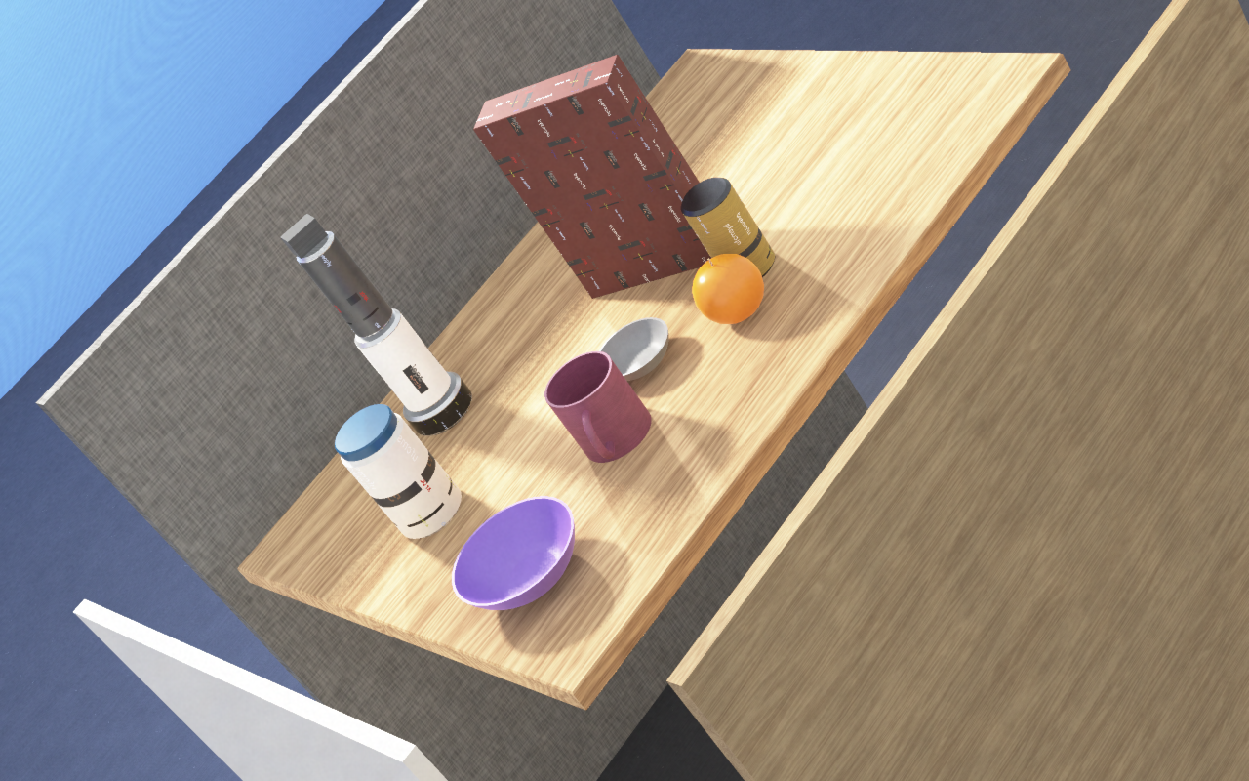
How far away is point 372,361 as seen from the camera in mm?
2562

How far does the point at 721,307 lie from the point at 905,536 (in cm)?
46.9

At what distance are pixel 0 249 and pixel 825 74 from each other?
3.121 meters

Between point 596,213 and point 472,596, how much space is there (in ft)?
1.730

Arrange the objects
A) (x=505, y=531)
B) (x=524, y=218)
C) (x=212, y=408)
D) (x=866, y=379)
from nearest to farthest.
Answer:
(x=505, y=531) < (x=212, y=408) < (x=524, y=218) < (x=866, y=379)

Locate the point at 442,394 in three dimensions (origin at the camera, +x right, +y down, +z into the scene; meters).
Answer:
(-0.224, 0.005, 2.598)

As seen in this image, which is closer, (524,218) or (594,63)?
(594,63)

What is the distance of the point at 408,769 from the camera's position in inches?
79.06

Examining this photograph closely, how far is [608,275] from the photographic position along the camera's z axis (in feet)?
8.616

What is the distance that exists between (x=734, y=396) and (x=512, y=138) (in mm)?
423

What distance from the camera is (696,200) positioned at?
8.061 ft

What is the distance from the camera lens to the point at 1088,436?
2.213 metres

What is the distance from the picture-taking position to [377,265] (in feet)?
9.361

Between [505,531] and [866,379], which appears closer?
[505,531]

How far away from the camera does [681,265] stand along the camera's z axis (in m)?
2.588

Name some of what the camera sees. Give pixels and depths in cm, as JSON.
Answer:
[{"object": "box", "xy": [597, 175], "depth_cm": 251.5}, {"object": "jar", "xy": [397, 472], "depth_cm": 240.8}]

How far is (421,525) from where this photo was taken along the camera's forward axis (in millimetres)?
2452

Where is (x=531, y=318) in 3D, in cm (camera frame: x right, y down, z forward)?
(-11.9, -9.2, 270.2)
